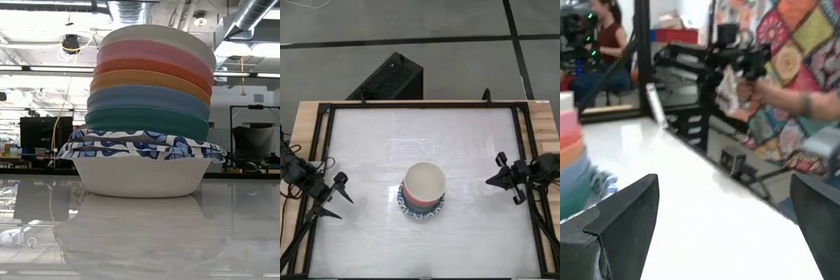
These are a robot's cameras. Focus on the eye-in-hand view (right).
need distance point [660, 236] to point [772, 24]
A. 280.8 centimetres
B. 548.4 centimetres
A
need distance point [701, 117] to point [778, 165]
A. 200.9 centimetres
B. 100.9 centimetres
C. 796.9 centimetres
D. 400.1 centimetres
A
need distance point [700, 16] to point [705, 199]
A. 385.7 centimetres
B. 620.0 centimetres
A
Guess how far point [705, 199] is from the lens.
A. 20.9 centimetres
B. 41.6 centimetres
B
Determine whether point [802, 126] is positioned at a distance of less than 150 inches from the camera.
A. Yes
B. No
A
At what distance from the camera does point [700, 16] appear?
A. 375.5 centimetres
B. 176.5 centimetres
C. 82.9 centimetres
A
